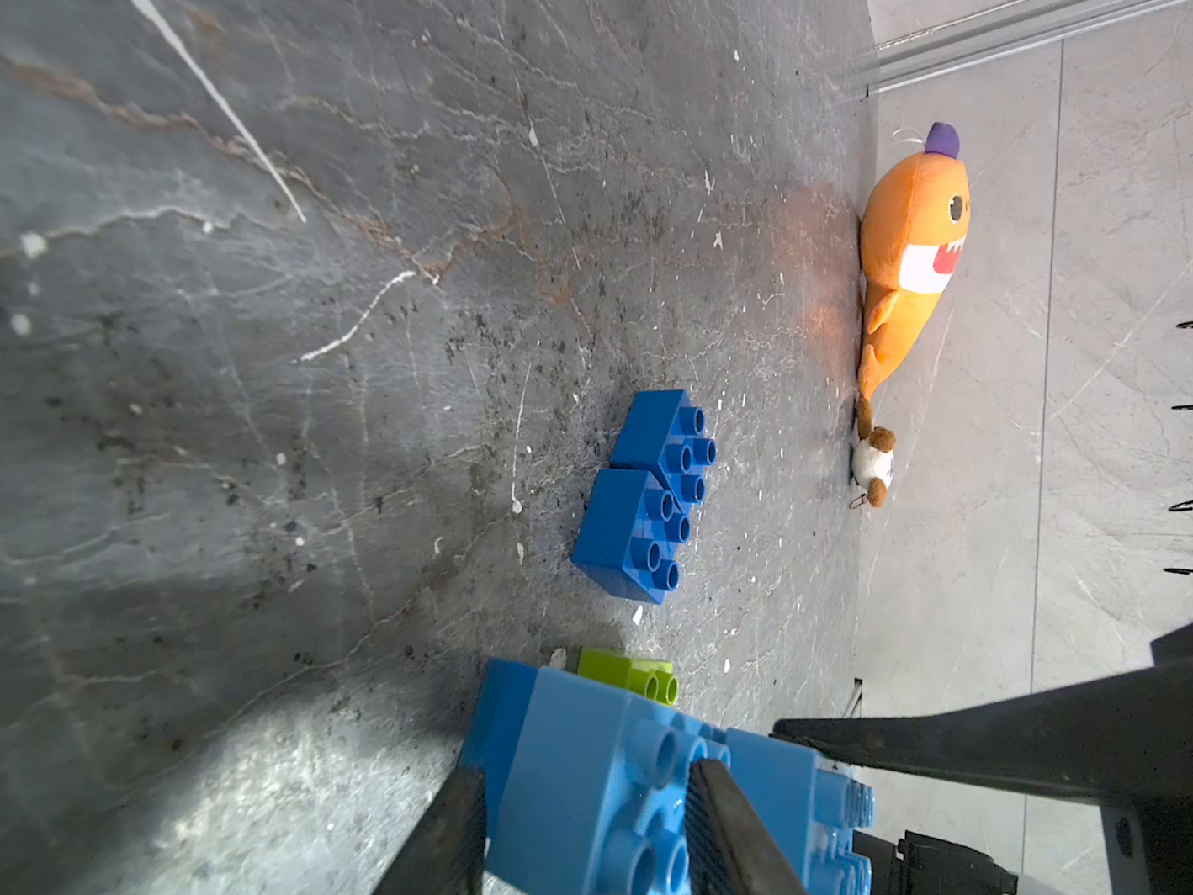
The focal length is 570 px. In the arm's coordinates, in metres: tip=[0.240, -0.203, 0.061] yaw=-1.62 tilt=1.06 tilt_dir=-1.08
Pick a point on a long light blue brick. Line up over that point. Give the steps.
Long light blue brick: pixel (569, 813)
Where the gripper would land: (585, 802)
Error right in the picture ≈ -0.006 m
Error up in the picture ≈ 0.001 m
Picture right, in the arm's axes = (cos(yaw), sin(yaw)) = (cos(-1.62), sin(-1.62)) = (-0.049, -0.999)
Picture up, in the arm's axes = (-sin(yaw), cos(yaw)) = (0.999, -0.049)
Move = error right · picture right + error up · picture up = -0.006 · (-0.049, -0.999) + 0.001 · (0.999, -0.049) = (0.001, 0.006) m
Target = tip + move = (0.240, -0.203) + (0.001, 0.006) = (0.241, -0.197) m
Distance to move = √(0.001² + 0.006²) = 0.006 m
Already lined up (within 0.02 m)? 0.006 < 0.02, so yes
